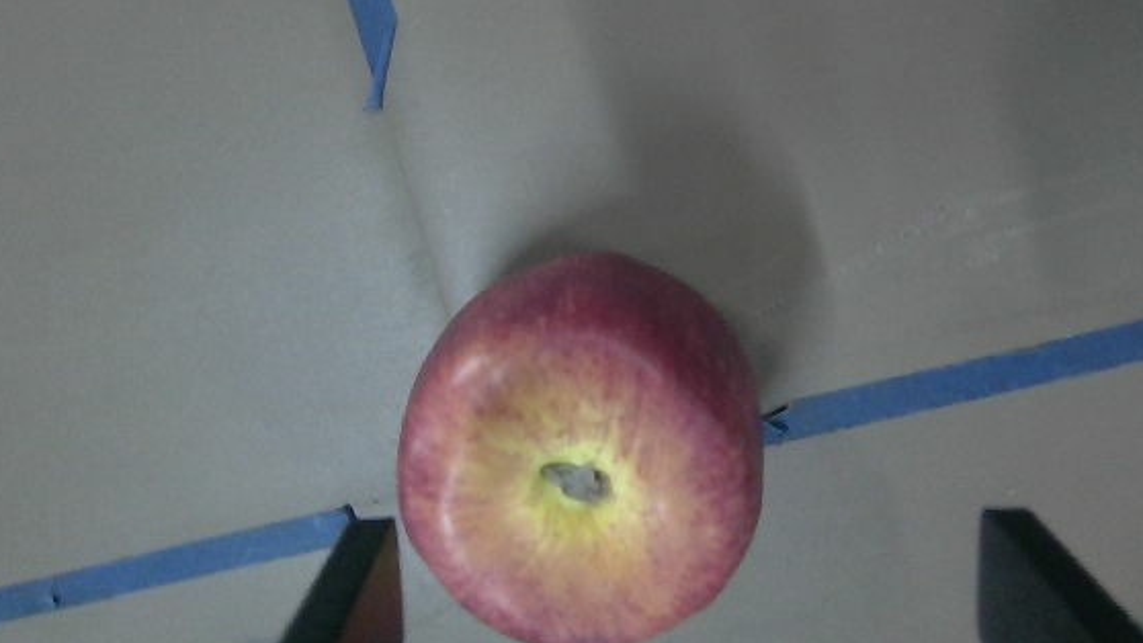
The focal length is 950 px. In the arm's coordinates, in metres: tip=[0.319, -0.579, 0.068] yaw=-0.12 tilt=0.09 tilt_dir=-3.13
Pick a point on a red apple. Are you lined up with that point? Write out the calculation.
Red apple: pixel (582, 443)
Going straight down, the gripper lands at: (684, 517)
Gap right in the image ≈ -0.018 m
Gap up in the image ≈ 0.013 m
Image right, in the arm's axes = (cos(yaw), sin(yaw)) = (cos(-0.12), sin(-0.12)) = (0.993, -0.120)
Image up, in the arm's axes = (-sin(yaw), cos(yaw)) = (0.120, 0.993)
Move = gap right * image right + gap up * image up = -0.018 * (0.993, -0.120) + 0.013 * (0.120, 0.993) = (-0.016, 0.015) m
Target = tip + move = (0.319, -0.579) + (-0.016, 0.015) = (0.303, -0.564) m
Length of the move = sqrt((-0.016)^2 + 0.015^2) = 0.022 m
Lined up (within 0.02 m)? 0.022 >= 0.02, so no
